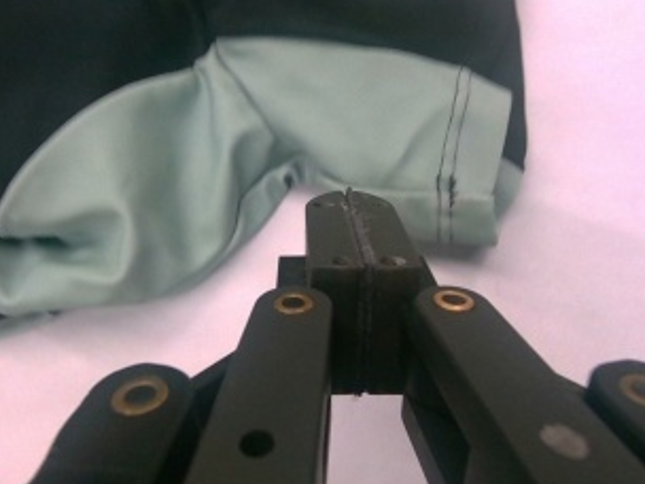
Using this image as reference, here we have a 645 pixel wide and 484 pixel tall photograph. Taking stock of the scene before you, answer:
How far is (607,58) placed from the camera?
14.4 centimetres

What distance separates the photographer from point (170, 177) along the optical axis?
143mm

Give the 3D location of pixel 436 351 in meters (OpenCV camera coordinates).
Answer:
(0.017, 0.016, 0.067)

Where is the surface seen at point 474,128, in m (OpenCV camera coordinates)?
(0.039, -0.029, 0.119)

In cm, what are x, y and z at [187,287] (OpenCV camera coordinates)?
(-4.5, 1.5, 15.2)

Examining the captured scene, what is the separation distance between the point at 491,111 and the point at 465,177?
0.062 ft

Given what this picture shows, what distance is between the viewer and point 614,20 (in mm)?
148

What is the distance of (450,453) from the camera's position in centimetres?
6.8

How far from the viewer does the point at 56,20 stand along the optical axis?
15.9 centimetres

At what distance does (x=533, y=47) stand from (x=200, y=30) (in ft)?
0.362

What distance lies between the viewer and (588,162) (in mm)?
136

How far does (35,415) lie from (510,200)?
6.65 inches

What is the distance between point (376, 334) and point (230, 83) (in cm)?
9.8

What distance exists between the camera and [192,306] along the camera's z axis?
0.150m

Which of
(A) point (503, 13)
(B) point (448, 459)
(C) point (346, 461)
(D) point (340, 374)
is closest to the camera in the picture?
(B) point (448, 459)

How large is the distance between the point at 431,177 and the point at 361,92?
3.1 cm

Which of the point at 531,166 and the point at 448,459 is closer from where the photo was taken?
the point at 448,459

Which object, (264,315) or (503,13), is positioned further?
(503,13)

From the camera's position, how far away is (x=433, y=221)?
122mm

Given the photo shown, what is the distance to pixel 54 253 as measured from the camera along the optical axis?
0.485 feet

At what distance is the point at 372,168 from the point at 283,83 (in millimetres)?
38

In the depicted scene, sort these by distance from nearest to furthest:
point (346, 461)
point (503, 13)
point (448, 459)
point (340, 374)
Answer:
point (448, 459), point (340, 374), point (346, 461), point (503, 13)
